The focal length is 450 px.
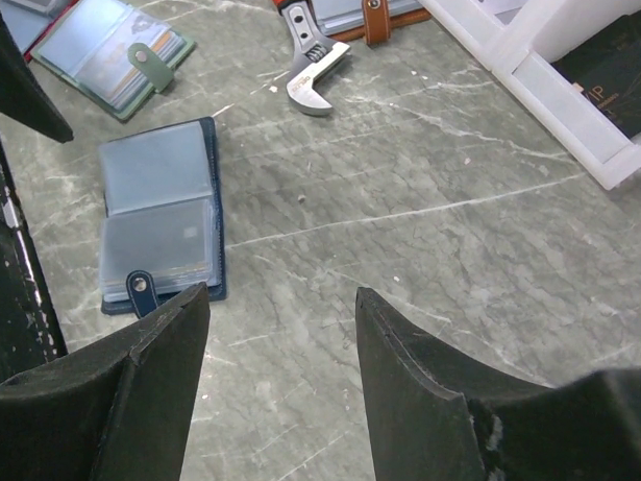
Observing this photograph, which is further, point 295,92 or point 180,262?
point 295,92

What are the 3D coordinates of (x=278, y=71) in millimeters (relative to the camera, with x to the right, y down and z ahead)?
(-38, -153, 408)

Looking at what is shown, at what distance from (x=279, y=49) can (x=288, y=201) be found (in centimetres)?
15.5

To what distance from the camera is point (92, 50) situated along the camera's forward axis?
0.438m

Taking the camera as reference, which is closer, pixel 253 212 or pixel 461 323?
pixel 461 323

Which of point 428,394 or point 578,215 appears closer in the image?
point 428,394

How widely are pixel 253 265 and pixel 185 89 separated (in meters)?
0.191

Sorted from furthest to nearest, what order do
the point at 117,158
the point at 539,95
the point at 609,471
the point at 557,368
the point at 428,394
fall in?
1. the point at 117,158
2. the point at 539,95
3. the point at 557,368
4. the point at 428,394
5. the point at 609,471

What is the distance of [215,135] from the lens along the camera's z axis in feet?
1.251

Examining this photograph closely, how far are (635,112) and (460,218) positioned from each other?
0.148m

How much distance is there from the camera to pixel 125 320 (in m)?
0.350

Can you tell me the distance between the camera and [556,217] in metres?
0.330

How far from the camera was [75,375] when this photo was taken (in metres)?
0.073

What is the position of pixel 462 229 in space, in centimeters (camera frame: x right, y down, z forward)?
(10.3, -0.8, 33.7)

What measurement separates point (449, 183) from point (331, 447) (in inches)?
8.19

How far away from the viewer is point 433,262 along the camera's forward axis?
33.1cm

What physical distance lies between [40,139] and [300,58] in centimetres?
26.5

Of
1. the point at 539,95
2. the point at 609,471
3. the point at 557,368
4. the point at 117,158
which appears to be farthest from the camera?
the point at 117,158

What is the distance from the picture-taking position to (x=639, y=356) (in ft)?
0.965

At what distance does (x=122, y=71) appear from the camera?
1.366 ft

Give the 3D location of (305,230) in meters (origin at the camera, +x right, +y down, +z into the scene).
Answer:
(-0.012, -0.008, 0.354)

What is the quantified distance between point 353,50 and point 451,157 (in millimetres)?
135

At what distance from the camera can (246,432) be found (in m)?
0.311
